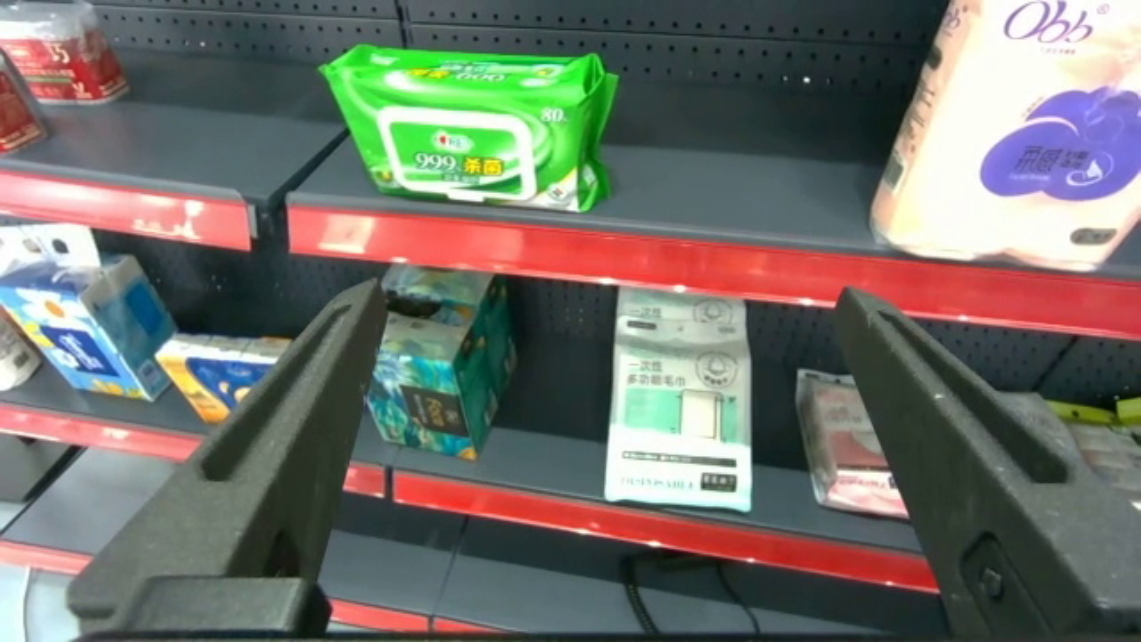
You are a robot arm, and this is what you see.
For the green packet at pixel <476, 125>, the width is one hundred two millimetres.
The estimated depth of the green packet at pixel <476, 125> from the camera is three hundred ninety-two millimetres.
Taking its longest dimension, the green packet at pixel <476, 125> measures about one hundred seventy-seven millimetres.
